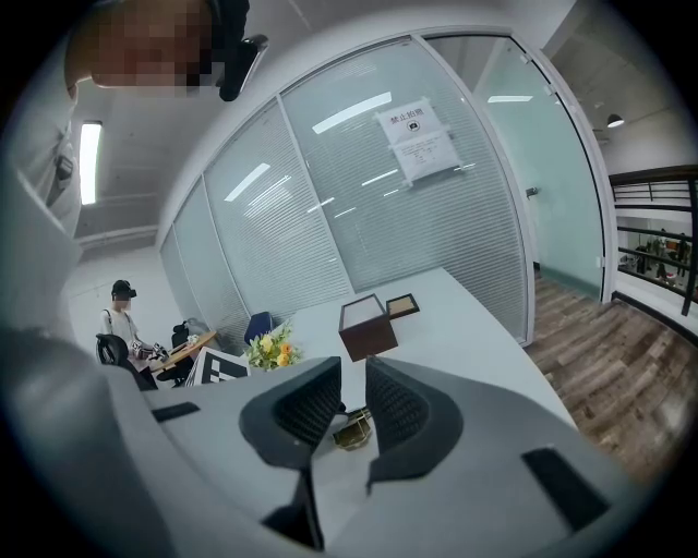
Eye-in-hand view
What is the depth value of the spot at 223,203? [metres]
approx. 1.196 metres
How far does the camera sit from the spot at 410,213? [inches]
approx. 33.4 inches
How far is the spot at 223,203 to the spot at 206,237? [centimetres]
approx. 46.2 centimetres
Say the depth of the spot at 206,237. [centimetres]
approx. 136.6 centimetres
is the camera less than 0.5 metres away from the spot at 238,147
no
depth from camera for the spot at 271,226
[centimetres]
approx. 110.2 centimetres
